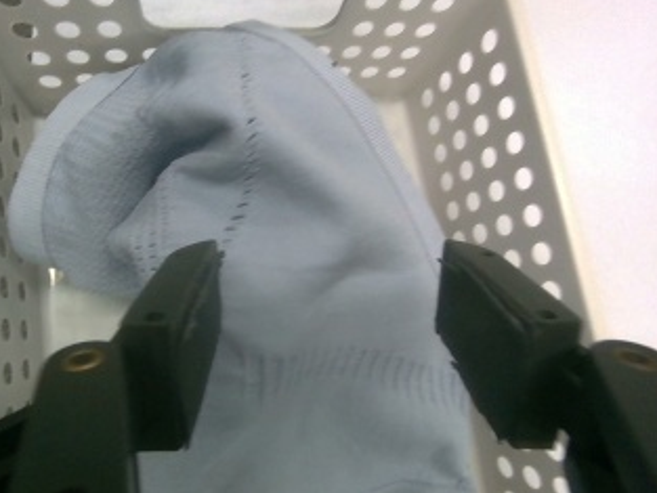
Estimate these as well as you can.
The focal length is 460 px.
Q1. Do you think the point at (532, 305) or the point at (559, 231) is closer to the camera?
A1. The point at (532, 305).

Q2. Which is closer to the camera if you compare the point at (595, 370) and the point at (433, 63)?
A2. The point at (595, 370).

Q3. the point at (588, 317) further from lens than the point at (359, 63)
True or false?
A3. False.

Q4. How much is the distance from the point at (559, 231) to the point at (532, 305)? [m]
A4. Around 0.107 m.

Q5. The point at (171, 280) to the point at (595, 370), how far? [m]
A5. Around 0.069 m.

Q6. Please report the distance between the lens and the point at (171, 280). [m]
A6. Around 0.080 m.

